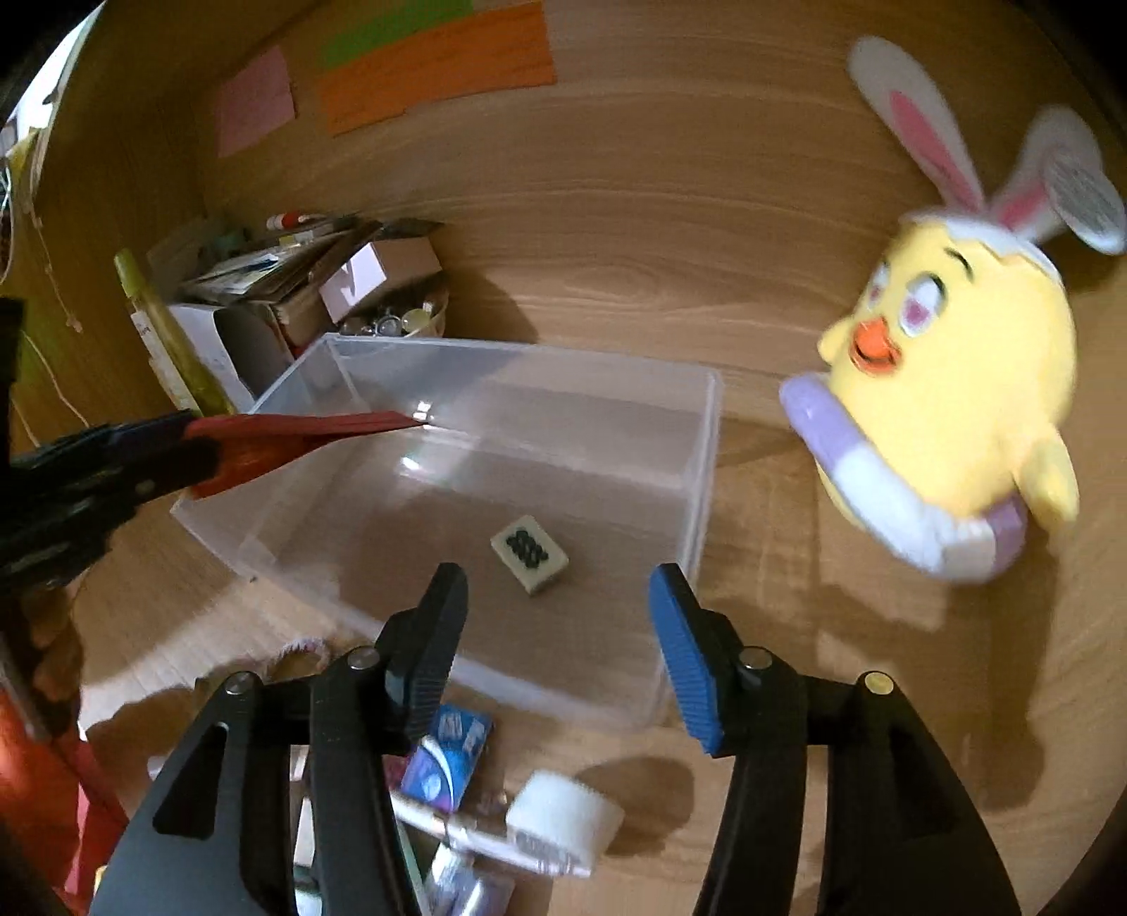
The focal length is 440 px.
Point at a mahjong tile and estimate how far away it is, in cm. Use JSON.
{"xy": [530, 554], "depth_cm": 20.2}
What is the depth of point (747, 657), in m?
0.07
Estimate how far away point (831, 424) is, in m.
0.16
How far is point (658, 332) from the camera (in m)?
0.31
